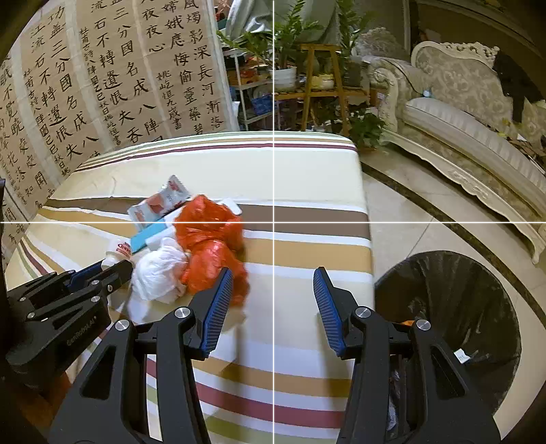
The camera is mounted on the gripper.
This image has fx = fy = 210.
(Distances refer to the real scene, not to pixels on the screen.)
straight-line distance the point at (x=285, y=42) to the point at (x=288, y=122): 646mm.
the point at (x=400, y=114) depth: 1117mm.
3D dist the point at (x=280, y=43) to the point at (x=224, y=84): 395mm.
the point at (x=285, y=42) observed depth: 824mm.
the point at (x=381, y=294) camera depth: 206mm.
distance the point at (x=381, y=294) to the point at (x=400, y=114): 1425mm.
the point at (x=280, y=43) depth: 833mm.
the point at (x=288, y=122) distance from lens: 1425mm.
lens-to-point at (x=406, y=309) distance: 214mm.
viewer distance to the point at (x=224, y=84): 862mm.
